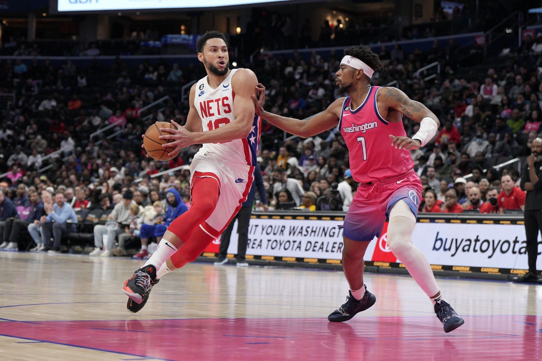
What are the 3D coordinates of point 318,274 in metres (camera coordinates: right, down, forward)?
(0.73, 1.46, 10.59)

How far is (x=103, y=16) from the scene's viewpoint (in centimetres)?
3419

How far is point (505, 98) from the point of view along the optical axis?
16750 millimetres

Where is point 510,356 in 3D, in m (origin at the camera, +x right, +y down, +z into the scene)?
(1.19, 0.88, 3.40)

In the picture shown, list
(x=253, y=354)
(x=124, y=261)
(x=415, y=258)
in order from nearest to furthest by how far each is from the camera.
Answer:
(x=253, y=354) → (x=415, y=258) → (x=124, y=261)

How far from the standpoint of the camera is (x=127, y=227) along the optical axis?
1517cm

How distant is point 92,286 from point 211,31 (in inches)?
119

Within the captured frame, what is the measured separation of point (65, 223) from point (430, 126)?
13.1 metres

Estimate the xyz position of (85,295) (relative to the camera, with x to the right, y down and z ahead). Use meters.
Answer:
(-1.61, 1.00, 5.94)

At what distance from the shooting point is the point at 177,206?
512 inches

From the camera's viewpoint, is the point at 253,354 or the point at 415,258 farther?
the point at 415,258

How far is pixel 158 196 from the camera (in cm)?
1465

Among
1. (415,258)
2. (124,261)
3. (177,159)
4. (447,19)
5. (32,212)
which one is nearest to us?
(415,258)

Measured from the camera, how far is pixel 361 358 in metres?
3.18

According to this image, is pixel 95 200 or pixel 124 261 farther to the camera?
pixel 95 200

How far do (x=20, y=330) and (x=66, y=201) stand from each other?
44.2ft

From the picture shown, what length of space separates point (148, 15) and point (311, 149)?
68.4ft

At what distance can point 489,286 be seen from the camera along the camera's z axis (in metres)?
8.98

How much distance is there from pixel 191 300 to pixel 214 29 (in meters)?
28.1

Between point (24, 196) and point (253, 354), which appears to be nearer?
point (253, 354)

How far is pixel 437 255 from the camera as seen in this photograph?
1097 cm

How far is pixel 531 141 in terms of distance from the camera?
45.3 feet

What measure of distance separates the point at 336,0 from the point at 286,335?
85.8 ft
